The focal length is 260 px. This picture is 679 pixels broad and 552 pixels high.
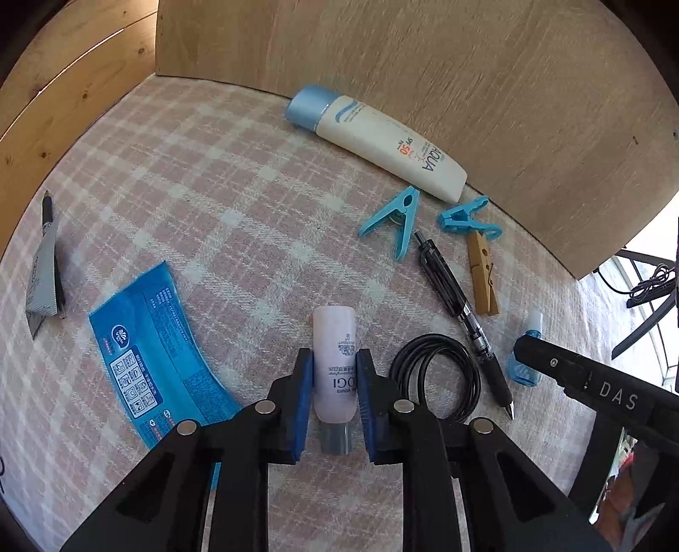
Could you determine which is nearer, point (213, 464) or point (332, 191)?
point (213, 464)

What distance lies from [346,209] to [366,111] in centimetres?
7.7

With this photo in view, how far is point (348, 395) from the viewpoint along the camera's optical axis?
0.363 feet

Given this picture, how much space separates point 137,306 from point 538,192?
0.29 m

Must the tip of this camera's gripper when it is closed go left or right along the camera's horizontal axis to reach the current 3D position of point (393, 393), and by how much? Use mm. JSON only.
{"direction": "right", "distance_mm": 21}

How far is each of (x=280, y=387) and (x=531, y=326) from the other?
17.5cm

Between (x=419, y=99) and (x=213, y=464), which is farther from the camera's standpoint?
(x=419, y=99)

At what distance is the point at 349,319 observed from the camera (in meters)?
0.12

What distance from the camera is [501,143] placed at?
0.472ft

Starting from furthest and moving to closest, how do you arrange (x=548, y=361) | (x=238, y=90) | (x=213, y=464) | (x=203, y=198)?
(x=238, y=90)
(x=203, y=198)
(x=548, y=361)
(x=213, y=464)

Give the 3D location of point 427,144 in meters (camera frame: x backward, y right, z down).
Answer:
(-0.158, 0.065, -0.103)

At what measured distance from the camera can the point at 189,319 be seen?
121mm

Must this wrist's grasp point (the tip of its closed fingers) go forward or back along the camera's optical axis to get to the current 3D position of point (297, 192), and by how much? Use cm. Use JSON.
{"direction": "forward", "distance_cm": 2.4}

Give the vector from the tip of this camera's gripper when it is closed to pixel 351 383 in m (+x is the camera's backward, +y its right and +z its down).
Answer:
(0.018, 0.007, 0.008)

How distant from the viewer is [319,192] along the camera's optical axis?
0.16 meters

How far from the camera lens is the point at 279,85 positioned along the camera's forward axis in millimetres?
172

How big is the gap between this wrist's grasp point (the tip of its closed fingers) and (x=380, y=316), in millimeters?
33

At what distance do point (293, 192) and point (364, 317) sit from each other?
0.286ft

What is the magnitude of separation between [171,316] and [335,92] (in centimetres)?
18.9

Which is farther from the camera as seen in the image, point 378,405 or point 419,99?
point 419,99

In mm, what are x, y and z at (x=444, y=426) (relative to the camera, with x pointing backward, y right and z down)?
(-68, 34, 43)

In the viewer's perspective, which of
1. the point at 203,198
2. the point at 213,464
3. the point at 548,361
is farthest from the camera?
the point at 203,198

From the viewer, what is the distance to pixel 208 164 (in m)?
0.15

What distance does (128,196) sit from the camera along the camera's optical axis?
0.433 feet

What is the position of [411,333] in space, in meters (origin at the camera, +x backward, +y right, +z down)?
(-0.141, 0.042, 0.026)

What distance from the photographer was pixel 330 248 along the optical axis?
0.15 meters

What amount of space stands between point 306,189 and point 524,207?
182mm
